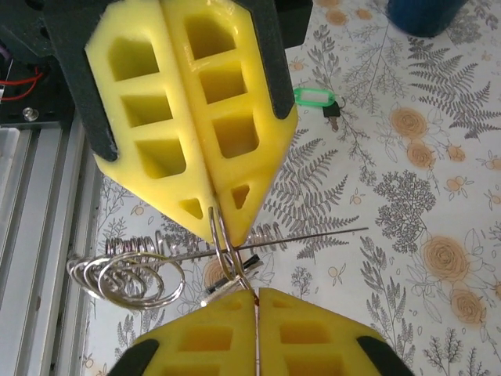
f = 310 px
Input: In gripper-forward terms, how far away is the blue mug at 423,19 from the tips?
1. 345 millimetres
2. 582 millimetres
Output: 1
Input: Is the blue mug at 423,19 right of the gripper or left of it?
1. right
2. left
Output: 1
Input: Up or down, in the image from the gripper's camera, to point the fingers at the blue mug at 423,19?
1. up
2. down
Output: 1
